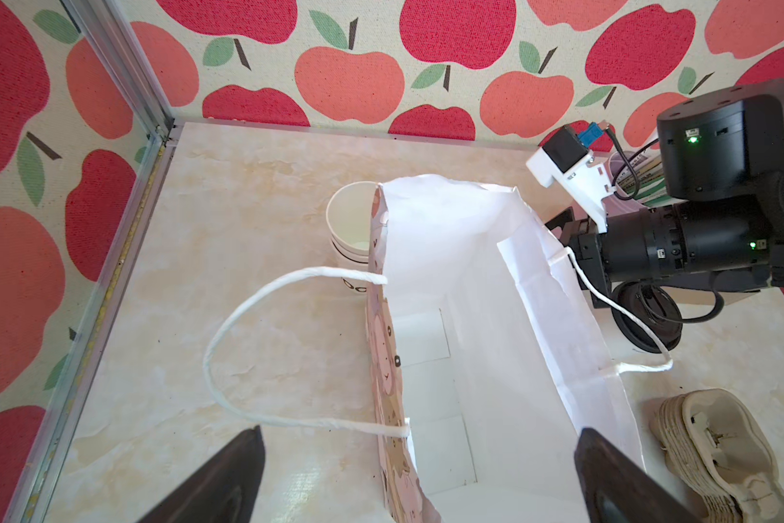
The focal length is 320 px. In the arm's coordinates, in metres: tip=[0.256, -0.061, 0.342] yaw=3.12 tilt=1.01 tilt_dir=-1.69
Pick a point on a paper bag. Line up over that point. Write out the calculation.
Paper bag: at (452, 227)
Going straight down, the gripper lands at: (369, 460)
Error right in the picture ≈ 0.056 m
Error up in the picture ≈ 0.170 m
Picture right, in the arm's axes = (cos(yaw), sin(yaw)) = (cos(3.12), sin(3.12)) = (-1.000, 0.022)
Picture up, in the arm's axes = (-sin(yaw), cos(yaw)) = (-0.022, -1.000)
Move = error right × picture right + error up × picture up = 0.056 × (-1.000, 0.022) + 0.170 × (-0.022, -1.000) = (-0.060, -0.169) m
New position = tip + move = (0.256, -0.061) + (-0.060, -0.169) = (0.196, -0.230) m
Distance to move = √((-0.060)² + (-0.169)²) = 0.179 m
Lined up already (within 0.02 m)? 0.179 ≥ 0.02, so no
